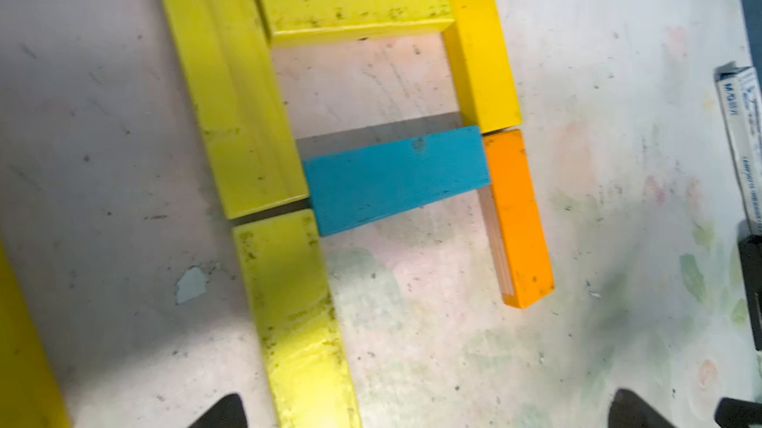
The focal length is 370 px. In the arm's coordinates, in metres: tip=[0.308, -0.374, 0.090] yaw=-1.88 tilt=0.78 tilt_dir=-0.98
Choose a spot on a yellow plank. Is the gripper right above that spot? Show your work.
Yellow plank: at (305, 337)
Going straight down, the gripper lands at: (346, 338)
Offset right in the image ≈ -0.015 m
Offset up in the image ≈ 0.002 m
Image right, in the arm's axes = (cos(yaw), sin(yaw)) = (cos(-1.88), sin(-1.88)) = (-0.304, -0.953)
Image up, in the arm's axes = (-sin(yaw), cos(yaw)) = (0.953, -0.304)
Move = offset right × image right + offset up × image up = -0.015 × (-0.304, -0.953) + 0.002 × (0.953, -0.304) = (0.006, 0.014) m
New position = tip + move = (0.308, -0.374) + (0.006, 0.014) = (0.314, -0.360) m
Length of the move = √(0.006² + 0.014²) = 0.015 m
Lined up (within 0.02 m)? 0.015 < 0.02, so yes
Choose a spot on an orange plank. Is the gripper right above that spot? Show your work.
Orange plank: at (520, 218)
Going straight down, the gripper lands at: (346, 338)
Offset right in the image ≈ 0.095 m
Offset up in the image ≈ 0.045 m
Image right, in the arm's axes = (cos(yaw), sin(yaw)) = (cos(-1.88), sin(-1.88)) = (-0.304, -0.953)
Image up, in the arm's axes = (-sin(yaw), cos(yaw)) = (0.953, -0.304)
Move = offset right × image right + offset up × image up = 0.095 × (-0.304, -0.953) + 0.045 × (0.953, -0.304) = (0.014, -0.104) m
New position = tip + move = (0.308, -0.374) + (0.014, -0.104) = (0.322, -0.478) m
Length of the move = √(0.014² + (-0.104)²) = 0.105 m
Lined up (within 0.02 m)? 0.105 ≥ 0.02, so no
